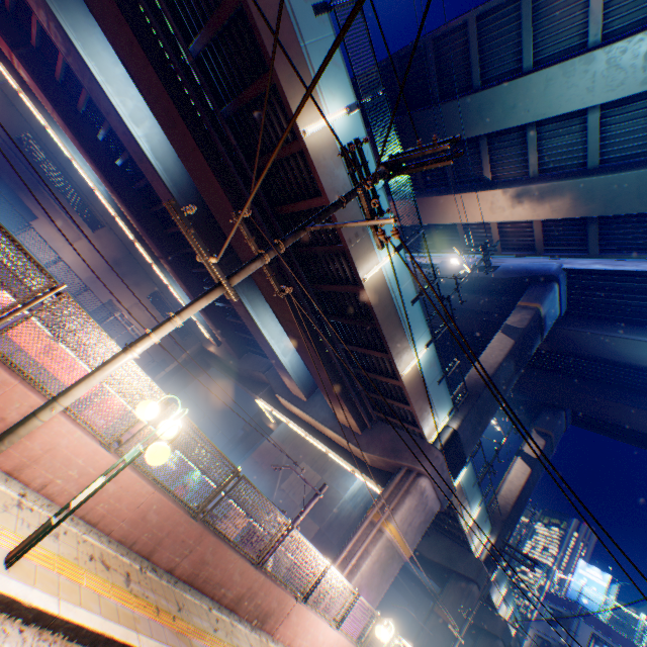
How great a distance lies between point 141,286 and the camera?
144 feet

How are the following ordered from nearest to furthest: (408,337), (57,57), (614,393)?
(408,337) → (57,57) → (614,393)

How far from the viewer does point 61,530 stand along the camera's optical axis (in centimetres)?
486

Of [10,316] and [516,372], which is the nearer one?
[10,316]

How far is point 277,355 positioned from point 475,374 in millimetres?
12168

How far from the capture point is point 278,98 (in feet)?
31.3

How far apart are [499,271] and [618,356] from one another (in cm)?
967

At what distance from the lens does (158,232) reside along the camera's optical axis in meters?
25.2

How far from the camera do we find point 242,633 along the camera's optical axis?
7.38m

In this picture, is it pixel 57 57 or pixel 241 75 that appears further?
pixel 57 57

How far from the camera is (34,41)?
19031mm

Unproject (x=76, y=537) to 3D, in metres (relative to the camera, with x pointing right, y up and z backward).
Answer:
(-3.84, -3.32, -5.03)

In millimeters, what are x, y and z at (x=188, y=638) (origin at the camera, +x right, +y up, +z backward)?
(-2283, -5327, -5473)

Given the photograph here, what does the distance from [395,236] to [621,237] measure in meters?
21.4

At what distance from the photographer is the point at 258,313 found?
19344mm

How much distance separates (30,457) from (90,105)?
24.4 metres

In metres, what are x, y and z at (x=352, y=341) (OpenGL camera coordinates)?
(1.41, -0.87, -15.87)

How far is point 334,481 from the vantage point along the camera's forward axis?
1125 inches

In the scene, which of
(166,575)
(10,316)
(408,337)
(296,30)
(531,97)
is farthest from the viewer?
(531,97)

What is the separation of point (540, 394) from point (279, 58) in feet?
108

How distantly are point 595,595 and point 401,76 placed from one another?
51.0m

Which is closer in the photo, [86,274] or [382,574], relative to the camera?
[382,574]

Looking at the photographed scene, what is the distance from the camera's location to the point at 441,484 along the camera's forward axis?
1672cm
